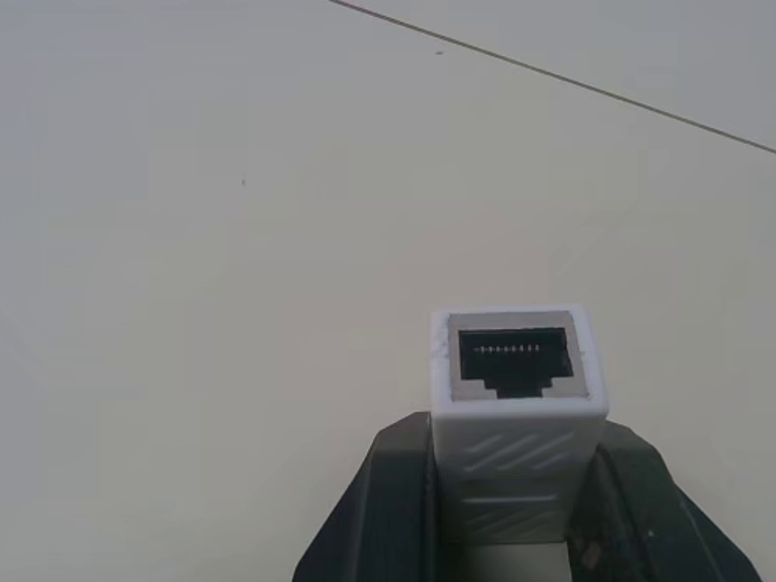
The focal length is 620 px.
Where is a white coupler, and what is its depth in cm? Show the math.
Pixel: (516, 409)
Edge pixels: (435, 429), (604, 422)
Size in the image = √((604 − 435)² + (429 − 422)²) = 169 px
True size ≈ 2.0 cm
Depth = focal length × true size / size in the image = 620 × 2.0 / 169 = 7.3 cm
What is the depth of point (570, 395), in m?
0.073
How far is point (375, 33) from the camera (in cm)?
18.2
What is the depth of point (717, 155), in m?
0.158
